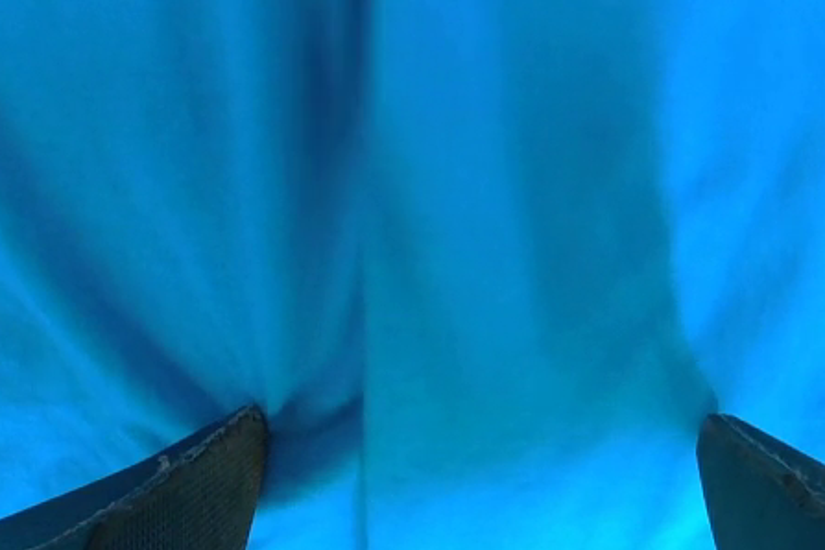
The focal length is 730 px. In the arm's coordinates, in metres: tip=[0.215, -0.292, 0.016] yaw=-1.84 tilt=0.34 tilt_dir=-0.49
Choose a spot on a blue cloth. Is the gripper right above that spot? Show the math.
Blue cloth: pixel (493, 185)
Going straight down, the gripper lands at: (489, 421)
Gap right in the picture ≈ 0.002 m
Gap up in the picture ≈ 0.050 m
Picture right, in the arm's axes = (cos(yaw), sin(yaw)) = (cos(-1.84), sin(-1.84)) = (-0.266, -0.964)
Picture up, in the arm's axes = (-sin(yaw), cos(yaw)) = (0.964, -0.266)
Move = gap right × picture right + gap up × picture up = 0.002 × (-0.266, -0.964) + 0.050 × (0.964, -0.266) = (0.048, -0.015) m
Goal = tip + move = (0.215, -0.292) + (0.048, -0.015) = (0.263, -0.307) m
Distance to move = √(0.048² + (-0.015)²) = 0.050 m
Lined up (within 0.02 m)? 0.050 ≥ 0.02, so no
